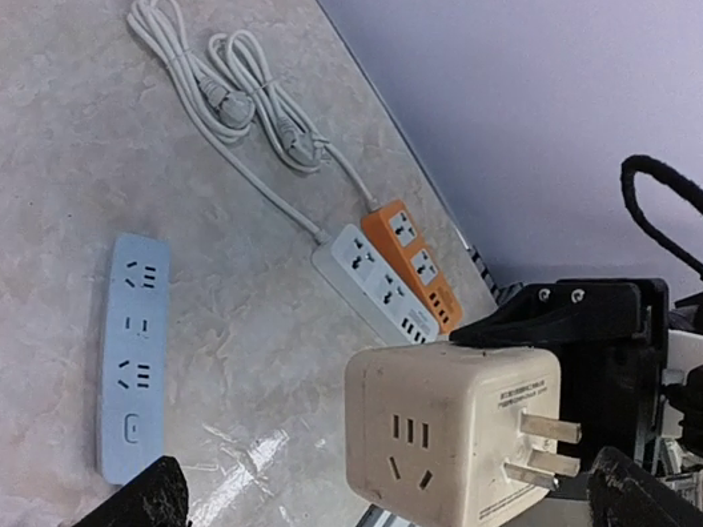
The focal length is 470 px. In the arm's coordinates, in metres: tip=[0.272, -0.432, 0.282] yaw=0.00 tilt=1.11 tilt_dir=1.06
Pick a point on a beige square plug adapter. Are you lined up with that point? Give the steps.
Beige square plug adapter: at (454, 430)
Where the gripper would land, going straight down: (120, 451)
Offset right in the picture ≈ 0.031 m
Offset up in the picture ≈ 0.013 m
Picture right, in the arm's axes = (cos(yaw), sin(yaw)) = (cos(0.00), sin(0.00)) = (1.000, 0.000)
Picture up, in the arm's axes = (-sin(yaw), cos(yaw)) = (0.000, 1.000)
Move = offset right × picture right + offset up × picture up = 0.031 × (1.000, 0.000) + 0.013 × (0.000, 1.000) = (0.031, 0.013) m
Goal = tip + move = (0.272, -0.432) + (0.031, 0.013) = (0.303, -0.419) m
Length of the move = √(0.031² + 0.013²) = 0.034 m
Lined up (within 0.02 m)? 0.034 ≥ 0.02, so no
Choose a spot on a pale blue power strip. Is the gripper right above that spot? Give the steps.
Pale blue power strip: at (137, 290)
Where the gripper would land, going straight down: (120, 451)
Offset right in the picture ≈ -0.003 m
Offset up in the picture ≈ 0.111 m
Picture right, in the arm's axes = (cos(yaw), sin(yaw)) = (cos(0.00), sin(0.00)) = (1.000, 0.000)
Picture up, in the arm's axes = (-sin(yaw), cos(yaw)) = (0.000, 1.000)
Move = offset right × picture right + offset up × picture up = -0.003 × (1.000, 0.000) + 0.111 × (0.000, 1.000) = (-0.003, 0.111) m
Goal = tip + move = (0.272, -0.432) + (-0.003, 0.111) = (0.269, -0.321) m
Length of the move = √((-0.003)² + 0.111²) = 0.111 m
Lined up (within 0.02 m)? 0.111 ≥ 0.02, so no
